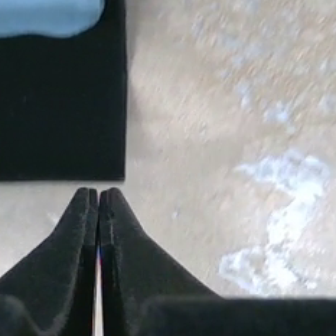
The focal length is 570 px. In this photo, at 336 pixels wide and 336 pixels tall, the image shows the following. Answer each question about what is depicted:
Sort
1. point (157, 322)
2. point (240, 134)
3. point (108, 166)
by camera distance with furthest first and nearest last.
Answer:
point (240, 134)
point (108, 166)
point (157, 322)

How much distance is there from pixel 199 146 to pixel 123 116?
30 millimetres

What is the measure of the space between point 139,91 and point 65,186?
45 millimetres

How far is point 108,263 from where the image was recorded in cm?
9.6

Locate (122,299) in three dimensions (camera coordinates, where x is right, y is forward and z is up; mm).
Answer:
(-6, 78, -18)

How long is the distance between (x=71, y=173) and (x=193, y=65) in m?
0.06

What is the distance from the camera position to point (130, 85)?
0.660 ft

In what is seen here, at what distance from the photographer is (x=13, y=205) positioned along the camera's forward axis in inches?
8.25

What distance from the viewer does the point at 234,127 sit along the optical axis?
0.21m

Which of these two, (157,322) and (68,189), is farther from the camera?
(68,189)

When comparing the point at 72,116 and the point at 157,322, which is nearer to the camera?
the point at 157,322

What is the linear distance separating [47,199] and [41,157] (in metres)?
0.03

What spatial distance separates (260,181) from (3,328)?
0.18 m

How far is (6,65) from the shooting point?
188mm

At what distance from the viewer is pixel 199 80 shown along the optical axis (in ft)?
0.66

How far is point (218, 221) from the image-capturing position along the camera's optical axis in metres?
0.21

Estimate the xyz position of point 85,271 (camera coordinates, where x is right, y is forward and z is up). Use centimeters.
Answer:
(-1.3, 9.1, -1.7)

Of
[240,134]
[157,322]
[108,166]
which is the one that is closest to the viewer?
[157,322]

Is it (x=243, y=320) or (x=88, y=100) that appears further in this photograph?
(x=88, y=100)

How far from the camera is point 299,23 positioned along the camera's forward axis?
0.654ft

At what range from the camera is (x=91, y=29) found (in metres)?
0.19

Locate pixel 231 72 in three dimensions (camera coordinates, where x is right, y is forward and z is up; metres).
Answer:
(0.022, 0.202, 0.034)
